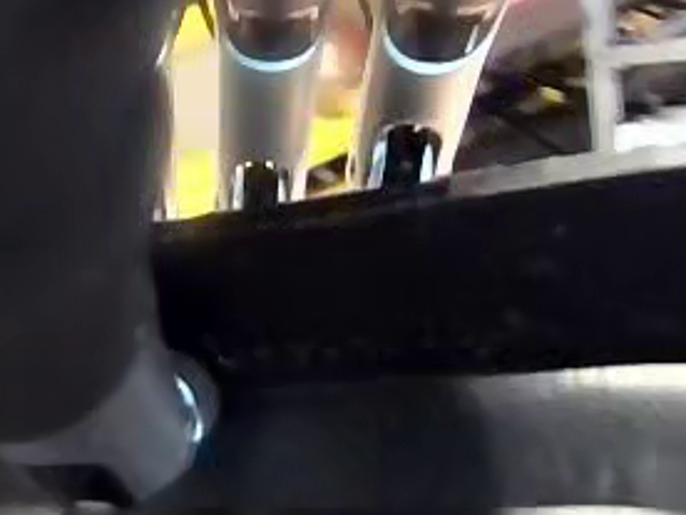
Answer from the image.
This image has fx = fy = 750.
> Is the surface at x=269, y=483 nearer to the camera than the surface at x=90, y=414, or the other way round?
The surface at x=90, y=414
> Is the surface at x=110, y=421 less than 0.1 m out from the lens?
Yes
> How far does the camera sit from the surface at x=493, y=3? [m]
Around 0.098 m
